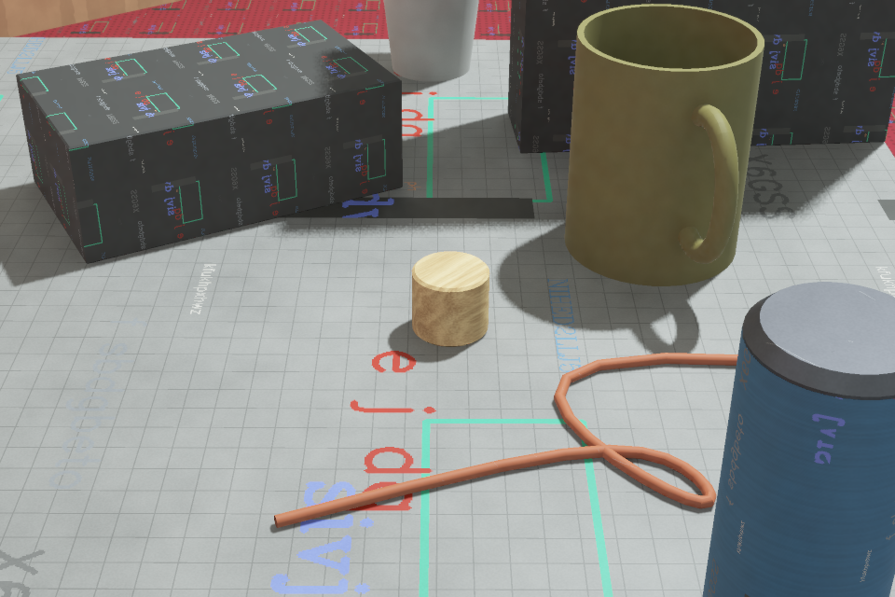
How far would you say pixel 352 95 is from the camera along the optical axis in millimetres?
672

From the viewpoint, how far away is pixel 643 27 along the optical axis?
0.648 meters

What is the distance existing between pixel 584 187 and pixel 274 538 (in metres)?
0.237

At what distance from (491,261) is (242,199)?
128 millimetres

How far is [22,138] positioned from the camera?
0.763 m

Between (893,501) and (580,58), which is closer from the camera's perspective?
(893,501)

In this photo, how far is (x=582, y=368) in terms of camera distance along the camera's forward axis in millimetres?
565

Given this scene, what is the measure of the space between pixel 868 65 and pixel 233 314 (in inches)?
14.90

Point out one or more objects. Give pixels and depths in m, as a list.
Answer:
- box (210,136): 0.644 m

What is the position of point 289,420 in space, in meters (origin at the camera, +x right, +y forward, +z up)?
(-0.064, 0.541, -0.049)

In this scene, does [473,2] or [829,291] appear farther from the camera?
[473,2]

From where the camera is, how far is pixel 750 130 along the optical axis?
0.615m

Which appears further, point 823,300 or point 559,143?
point 559,143

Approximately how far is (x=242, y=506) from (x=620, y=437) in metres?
0.150

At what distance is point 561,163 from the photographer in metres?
0.740

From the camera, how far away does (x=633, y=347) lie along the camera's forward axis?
58.8cm

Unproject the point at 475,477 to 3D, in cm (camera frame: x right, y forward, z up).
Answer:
(1.0, 50.9, -6.7)

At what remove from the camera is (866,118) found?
2.483 ft
